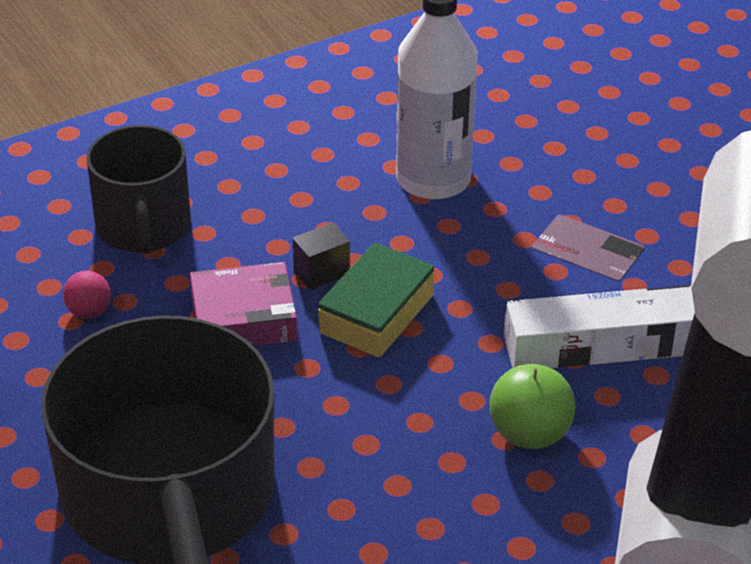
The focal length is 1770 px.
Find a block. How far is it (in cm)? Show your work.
Position in the image: (321, 255)
Edge pixels: (293, 266), (350, 245)
Span in the image = sqrt((350 - 293)^2 + (266 - 245)^2) = 61 px
Actual span ≈ 5.3 cm
Depth = focal length * actual span / span in the image = 1770 * 5.3 / 61 = 153.8 cm
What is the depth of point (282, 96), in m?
1.739
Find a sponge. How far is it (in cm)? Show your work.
Position in the image: (376, 299)
Edge pixels: (340, 341), (412, 256)
Span in the image = sqrt((412 - 340)^2 + (341 - 256)^2) = 111 px
Actual span ≈ 9.9 cm
Depth = focal length * actual span / span in the image = 1770 * 9.9 / 111 = 157.9 cm
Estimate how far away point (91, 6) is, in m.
3.561
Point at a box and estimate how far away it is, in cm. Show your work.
Position in the image: (247, 301)
Edge pixels: (194, 312), (293, 301)
Span in the image = sqrt((293 - 194)^2 + (312 - 301)^2) = 100 px
Actual span ≈ 8.2 cm
Depth = focal length * actual span / span in the image = 1770 * 8.2 / 100 = 145.1 cm
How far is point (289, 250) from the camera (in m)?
1.567
